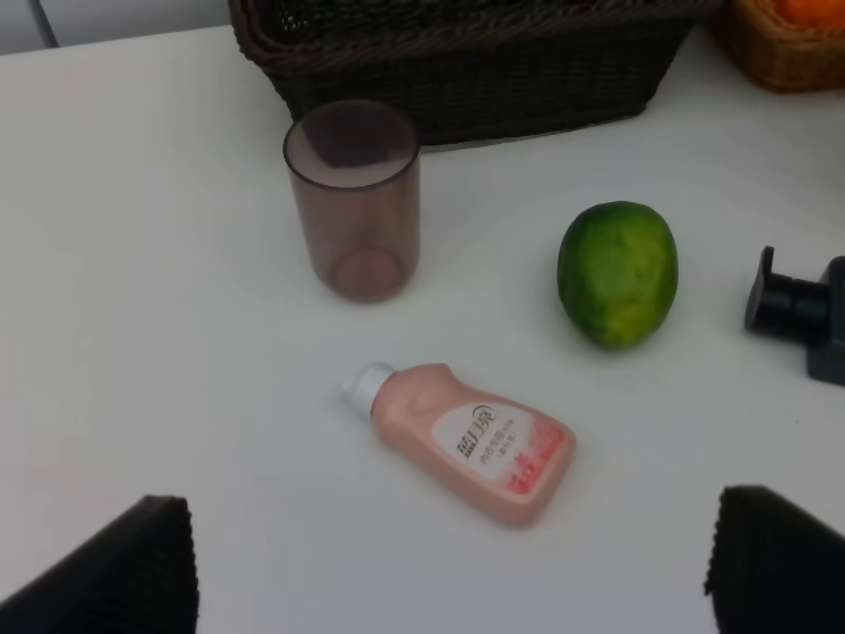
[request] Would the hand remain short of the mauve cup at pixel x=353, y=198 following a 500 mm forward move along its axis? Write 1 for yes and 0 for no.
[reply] 0
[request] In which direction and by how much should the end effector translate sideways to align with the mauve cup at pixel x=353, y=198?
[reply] Best guess: 3.9 cm to the left.
